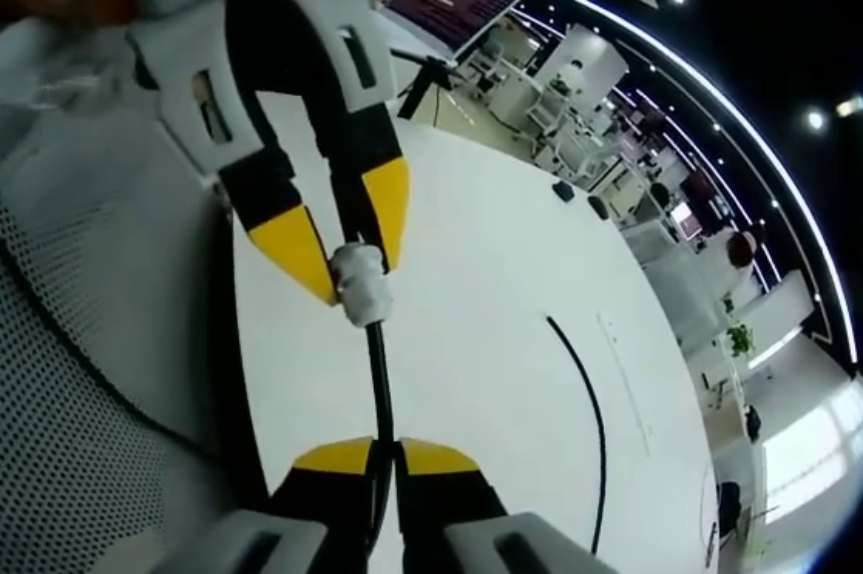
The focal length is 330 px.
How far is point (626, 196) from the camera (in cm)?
415.9
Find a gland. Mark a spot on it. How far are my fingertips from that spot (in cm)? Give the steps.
Where the fingertips would meet: pixel (400, 445), depth ~ 12.5 cm
Gland: pixel (360, 286), depth ~ 11.4 cm
Forward = object depth - fingertip depth = 11.4 - 12.5 = -1.1 cm
Right of the fingertips ~ -1.4 cm
Down from the fingertips ~ -6.5 cm
Distance = sqrt(forward**2 + right**2 + down**2) = sqrt((-1.1)**2 + (-1.4)**2 + (-6.5)**2) = 6.7 cm
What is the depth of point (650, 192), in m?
1.948
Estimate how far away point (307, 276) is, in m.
0.111
